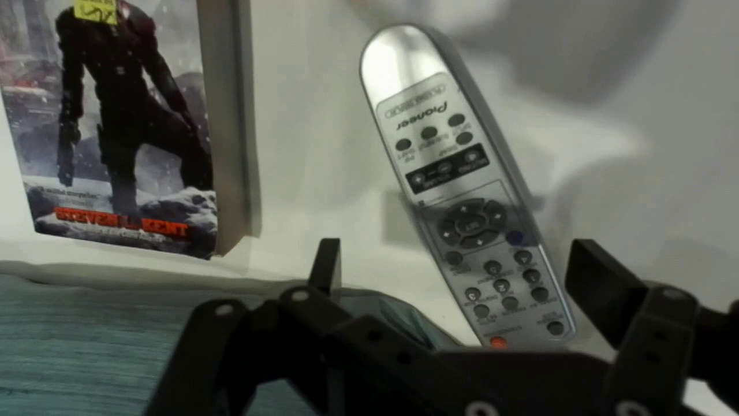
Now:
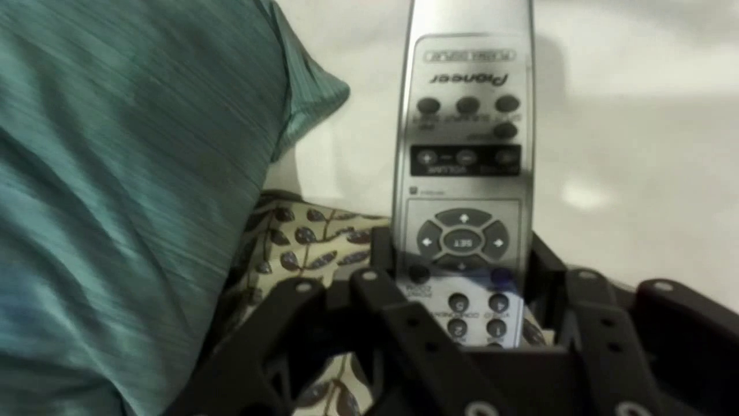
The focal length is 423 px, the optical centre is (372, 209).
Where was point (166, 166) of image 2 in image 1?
out of view
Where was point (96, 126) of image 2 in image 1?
out of view
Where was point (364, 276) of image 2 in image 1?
on the gripper
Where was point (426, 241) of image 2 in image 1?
moved
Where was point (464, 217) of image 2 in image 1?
moved
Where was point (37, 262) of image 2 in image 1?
out of view
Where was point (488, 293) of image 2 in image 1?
moved
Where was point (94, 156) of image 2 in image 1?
out of view
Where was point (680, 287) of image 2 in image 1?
on the gripper
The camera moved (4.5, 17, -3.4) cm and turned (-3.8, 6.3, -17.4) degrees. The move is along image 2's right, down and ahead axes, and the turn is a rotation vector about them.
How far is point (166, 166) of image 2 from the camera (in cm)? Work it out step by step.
Match in image 1: out of view, so can't triangulate
Depth by eye ~ 20.4 cm
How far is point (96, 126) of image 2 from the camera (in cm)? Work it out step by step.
Match in image 1: out of view, so can't triangulate
Depth by eye ~ 18.1 cm
